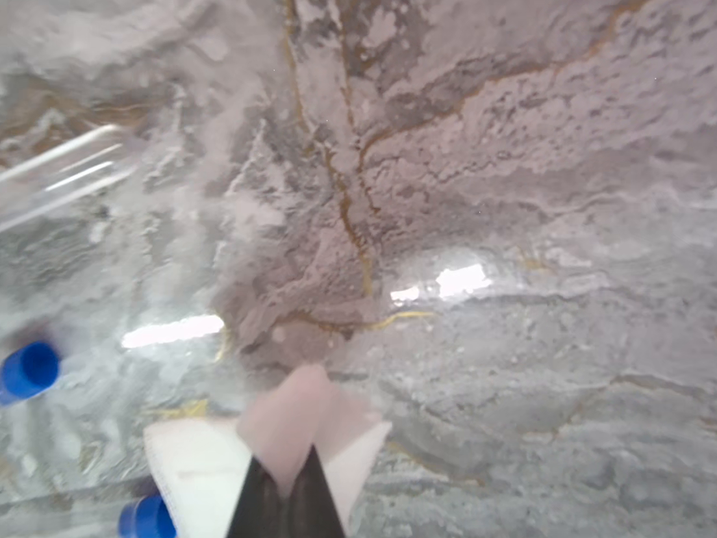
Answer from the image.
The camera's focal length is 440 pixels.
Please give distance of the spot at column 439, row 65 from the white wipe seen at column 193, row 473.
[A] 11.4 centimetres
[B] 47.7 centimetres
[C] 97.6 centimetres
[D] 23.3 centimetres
[A]
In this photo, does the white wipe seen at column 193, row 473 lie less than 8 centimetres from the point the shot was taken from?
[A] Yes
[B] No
[B]
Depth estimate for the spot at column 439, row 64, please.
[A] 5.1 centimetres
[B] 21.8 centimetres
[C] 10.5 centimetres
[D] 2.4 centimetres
[C]
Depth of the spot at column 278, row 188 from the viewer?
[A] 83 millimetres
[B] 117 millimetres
[B]
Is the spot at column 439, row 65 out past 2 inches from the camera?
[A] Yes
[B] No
[A]
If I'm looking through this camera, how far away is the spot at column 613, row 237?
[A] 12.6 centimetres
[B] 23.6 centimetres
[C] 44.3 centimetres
[A]
